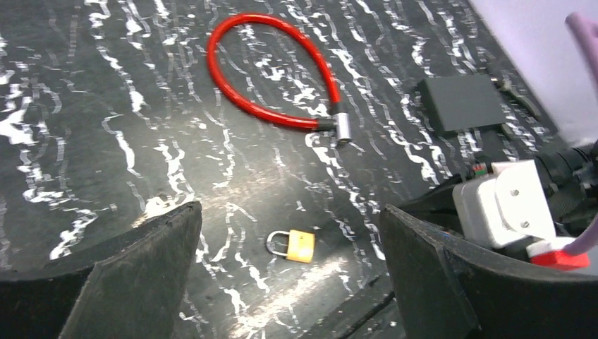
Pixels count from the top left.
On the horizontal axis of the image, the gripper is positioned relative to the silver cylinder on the left.
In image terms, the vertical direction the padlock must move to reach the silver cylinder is up.
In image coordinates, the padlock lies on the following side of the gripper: right.
